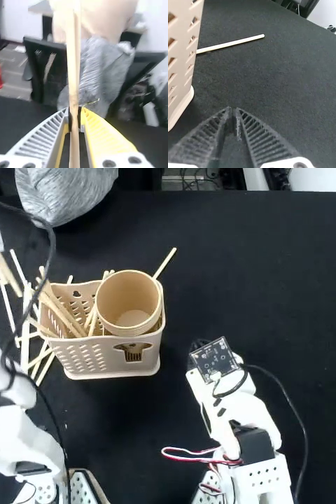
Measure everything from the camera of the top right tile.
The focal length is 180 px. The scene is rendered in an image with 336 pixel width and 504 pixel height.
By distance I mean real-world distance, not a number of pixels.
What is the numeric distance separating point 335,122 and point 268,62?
0.124 m

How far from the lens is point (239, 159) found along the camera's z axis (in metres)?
0.178

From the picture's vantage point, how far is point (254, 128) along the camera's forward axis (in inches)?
4.21

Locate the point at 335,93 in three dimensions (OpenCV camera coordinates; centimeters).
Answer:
(12.7, 1.4, 28.0)

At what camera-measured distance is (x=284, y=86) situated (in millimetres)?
255

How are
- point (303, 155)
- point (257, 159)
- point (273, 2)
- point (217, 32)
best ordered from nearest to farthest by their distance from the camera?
point (257, 159) → point (303, 155) → point (217, 32) → point (273, 2)

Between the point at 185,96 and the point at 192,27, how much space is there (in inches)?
3.67

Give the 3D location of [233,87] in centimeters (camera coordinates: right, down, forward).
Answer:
(-2.4, 0.4, 22.7)

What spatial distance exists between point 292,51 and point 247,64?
0.095 m

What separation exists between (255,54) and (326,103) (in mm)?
124

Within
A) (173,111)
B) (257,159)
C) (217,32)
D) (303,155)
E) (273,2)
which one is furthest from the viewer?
(273,2)

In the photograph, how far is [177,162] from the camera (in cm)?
8.0

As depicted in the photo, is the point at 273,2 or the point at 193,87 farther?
the point at 273,2

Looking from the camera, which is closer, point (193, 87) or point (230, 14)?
point (193, 87)

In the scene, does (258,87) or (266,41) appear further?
(266,41)

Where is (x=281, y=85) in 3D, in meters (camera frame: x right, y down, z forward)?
(0.042, 0.003, 0.254)

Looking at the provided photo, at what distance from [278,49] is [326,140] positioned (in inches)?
6.08

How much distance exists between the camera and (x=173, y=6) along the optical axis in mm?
83

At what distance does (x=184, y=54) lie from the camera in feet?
0.415

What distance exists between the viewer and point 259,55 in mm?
276

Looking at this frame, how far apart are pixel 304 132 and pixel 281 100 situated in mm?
48

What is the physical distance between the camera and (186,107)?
0.630 ft

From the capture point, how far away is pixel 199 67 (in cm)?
22.8
